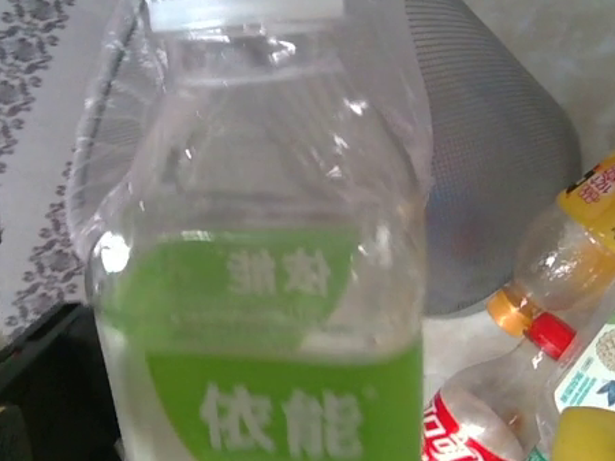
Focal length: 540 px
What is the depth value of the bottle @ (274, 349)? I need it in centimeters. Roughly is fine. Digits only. 8
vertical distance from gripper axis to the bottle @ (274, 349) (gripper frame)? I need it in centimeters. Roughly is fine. up: 2
